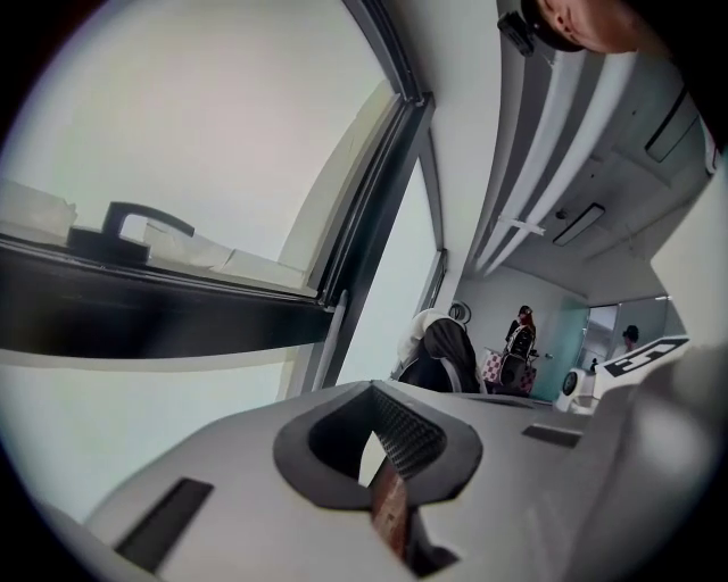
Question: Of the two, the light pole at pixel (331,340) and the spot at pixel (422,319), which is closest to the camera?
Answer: light pole at pixel (331,340)

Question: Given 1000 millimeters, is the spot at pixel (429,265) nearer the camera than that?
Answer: No.

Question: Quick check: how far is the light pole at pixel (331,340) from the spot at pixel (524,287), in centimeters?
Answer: 407.4

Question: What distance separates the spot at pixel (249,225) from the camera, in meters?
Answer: 0.258

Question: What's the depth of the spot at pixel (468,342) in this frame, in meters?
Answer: 0.497

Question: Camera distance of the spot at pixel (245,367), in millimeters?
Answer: 311

